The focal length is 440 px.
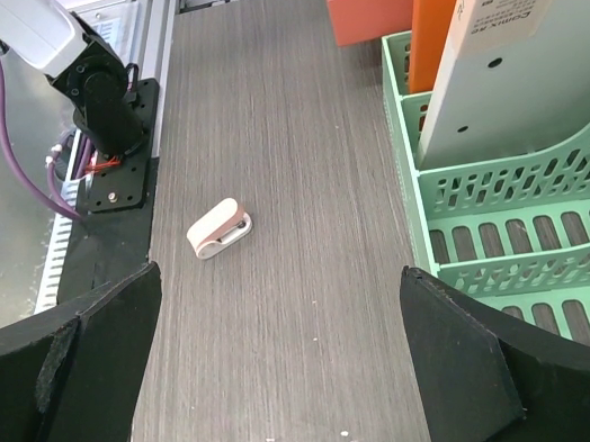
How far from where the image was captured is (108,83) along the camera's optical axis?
1.462ft

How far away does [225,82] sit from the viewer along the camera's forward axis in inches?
22.32

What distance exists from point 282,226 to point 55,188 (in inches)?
11.78

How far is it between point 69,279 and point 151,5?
1.484 ft

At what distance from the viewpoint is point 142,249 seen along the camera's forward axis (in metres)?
0.472

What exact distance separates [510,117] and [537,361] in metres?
0.298

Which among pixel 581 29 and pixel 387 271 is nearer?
pixel 581 29

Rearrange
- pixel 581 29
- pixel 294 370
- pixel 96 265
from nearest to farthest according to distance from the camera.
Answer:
pixel 581 29 < pixel 294 370 < pixel 96 265

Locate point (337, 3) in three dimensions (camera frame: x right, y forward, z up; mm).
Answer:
(38, 403, 198)

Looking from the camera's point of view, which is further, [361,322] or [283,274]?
[283,274]

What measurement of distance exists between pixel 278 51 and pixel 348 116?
15.1 cm

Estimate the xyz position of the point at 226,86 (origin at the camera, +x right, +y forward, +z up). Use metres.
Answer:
(-0.088, 0.565, 0.173)

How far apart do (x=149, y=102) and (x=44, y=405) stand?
1.782 ft

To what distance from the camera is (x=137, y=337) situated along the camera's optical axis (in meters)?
0.128

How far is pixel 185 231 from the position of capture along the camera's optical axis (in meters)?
0.473

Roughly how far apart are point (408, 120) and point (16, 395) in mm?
386

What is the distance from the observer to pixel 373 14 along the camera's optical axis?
41.4 cm

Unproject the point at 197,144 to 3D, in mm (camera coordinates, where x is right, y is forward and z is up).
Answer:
(-117, 528, 92)

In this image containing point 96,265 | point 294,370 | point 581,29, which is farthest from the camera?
point 96,265

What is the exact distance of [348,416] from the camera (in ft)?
1.173

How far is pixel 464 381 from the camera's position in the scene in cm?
9.7

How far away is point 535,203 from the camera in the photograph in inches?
15.68
